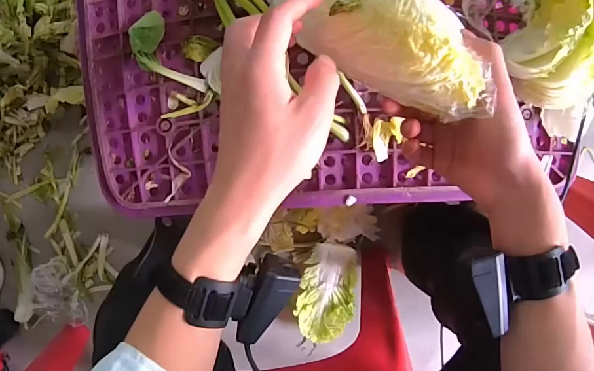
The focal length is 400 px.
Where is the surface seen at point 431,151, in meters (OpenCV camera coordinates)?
(0.119, -0.033, 0.343)

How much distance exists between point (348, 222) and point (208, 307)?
22.60 inches

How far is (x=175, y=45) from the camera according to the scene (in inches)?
15.93

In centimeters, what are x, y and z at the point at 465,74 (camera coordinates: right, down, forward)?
(11.7, -8.1, 26.0)

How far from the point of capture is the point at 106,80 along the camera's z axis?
0.42 m

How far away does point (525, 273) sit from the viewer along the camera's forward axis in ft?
0.88

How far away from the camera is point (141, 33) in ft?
1.26

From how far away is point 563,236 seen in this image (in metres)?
0.26

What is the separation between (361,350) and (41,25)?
838 millimetres

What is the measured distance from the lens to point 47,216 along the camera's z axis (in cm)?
83.5

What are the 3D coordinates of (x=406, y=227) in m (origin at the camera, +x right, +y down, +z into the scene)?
(0.223, 0.081, 0.801)

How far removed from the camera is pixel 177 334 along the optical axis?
0.26 meters

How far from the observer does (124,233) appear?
85.6 cm

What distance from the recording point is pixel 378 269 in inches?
30.37
